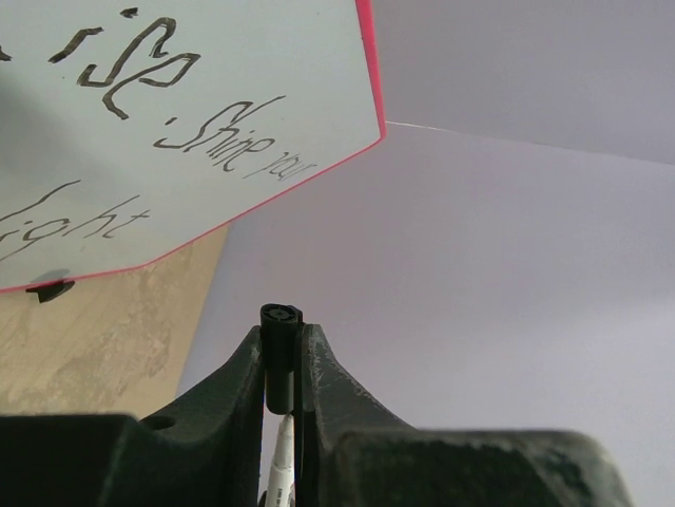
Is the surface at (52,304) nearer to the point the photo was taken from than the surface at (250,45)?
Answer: nope
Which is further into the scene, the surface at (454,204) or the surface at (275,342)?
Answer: the surface at (454,204)
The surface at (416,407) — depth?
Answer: 28.9 inches
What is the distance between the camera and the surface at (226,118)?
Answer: 8.4 inches
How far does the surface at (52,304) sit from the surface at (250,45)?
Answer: 13.7 inches
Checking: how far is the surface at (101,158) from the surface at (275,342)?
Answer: 4.8 inches
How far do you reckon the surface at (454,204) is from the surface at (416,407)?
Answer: 14.4 inches
